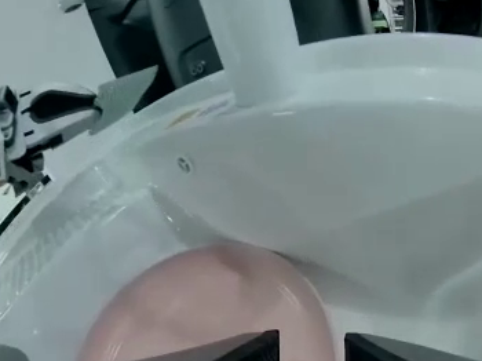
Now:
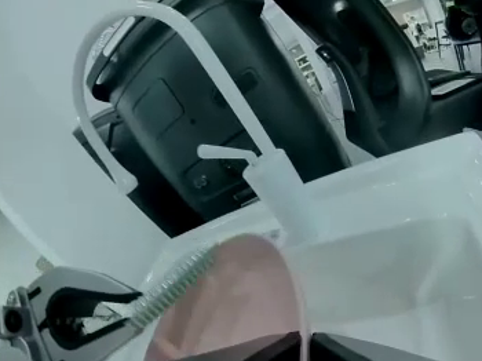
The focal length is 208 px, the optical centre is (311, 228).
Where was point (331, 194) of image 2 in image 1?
[335, 63]
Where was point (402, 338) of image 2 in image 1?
hidden
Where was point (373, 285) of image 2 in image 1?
[350, 247]
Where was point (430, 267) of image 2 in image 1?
[475, 254]
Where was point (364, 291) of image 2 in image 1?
[328, 251]
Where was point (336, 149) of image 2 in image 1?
hidden
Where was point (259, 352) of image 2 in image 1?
on the gripper
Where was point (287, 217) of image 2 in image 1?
[231, 47]
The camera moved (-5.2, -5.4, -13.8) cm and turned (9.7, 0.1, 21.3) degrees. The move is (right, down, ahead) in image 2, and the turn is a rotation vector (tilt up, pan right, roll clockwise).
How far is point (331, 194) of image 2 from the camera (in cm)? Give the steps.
Match in image 1: (335, 63)
Lens distortion: too large to triangulate
Depth by eye ≈ 29.2 cm
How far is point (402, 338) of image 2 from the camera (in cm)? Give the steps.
Match in image 1: hidden, so can't triangulate
Depth by eye ≈ 25.4 cm
